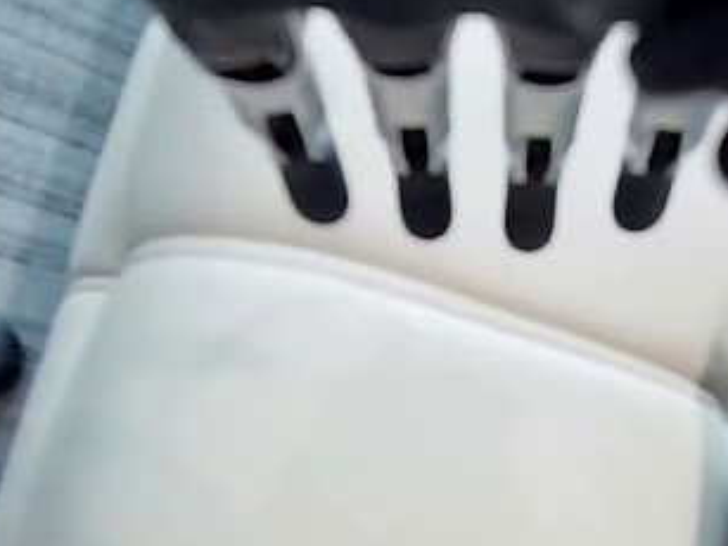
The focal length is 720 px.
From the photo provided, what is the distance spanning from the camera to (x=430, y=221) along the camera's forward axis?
0.569 ft

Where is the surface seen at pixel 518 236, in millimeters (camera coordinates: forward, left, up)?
(172, -37, 9)

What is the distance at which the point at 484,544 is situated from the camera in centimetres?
27.7

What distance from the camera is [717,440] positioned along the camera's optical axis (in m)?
0.33

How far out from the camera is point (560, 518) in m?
0.29

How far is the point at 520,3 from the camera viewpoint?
7.5 centimetres

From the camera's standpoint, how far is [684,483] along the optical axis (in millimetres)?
316

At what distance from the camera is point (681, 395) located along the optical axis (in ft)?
1.05

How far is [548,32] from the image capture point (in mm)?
81

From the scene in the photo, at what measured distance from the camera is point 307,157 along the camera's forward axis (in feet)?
0.47
